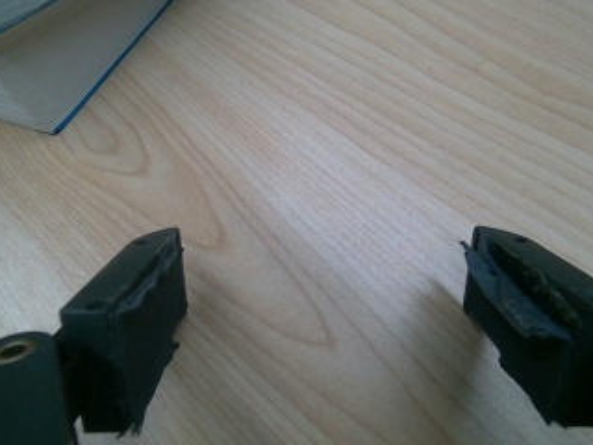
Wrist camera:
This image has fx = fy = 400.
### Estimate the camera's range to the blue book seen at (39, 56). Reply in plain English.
From the viewpoint of this photo, the blue book seen at (39, 56) is 11.7 centimetres away.

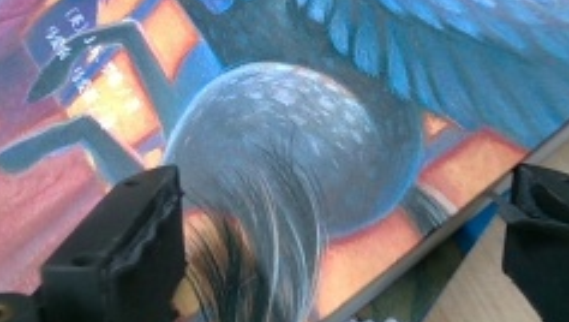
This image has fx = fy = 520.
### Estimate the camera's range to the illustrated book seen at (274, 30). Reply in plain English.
From the viewpoint of this photo, the illustrated book seen at (274, 30) is 14.4 centimetres away.

